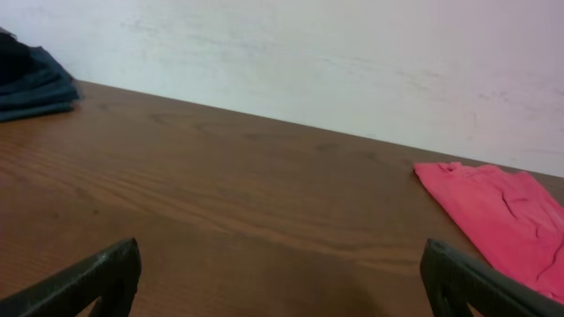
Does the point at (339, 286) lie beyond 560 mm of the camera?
No.
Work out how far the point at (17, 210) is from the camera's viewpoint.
309 mm.
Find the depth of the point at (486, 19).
464 mm.
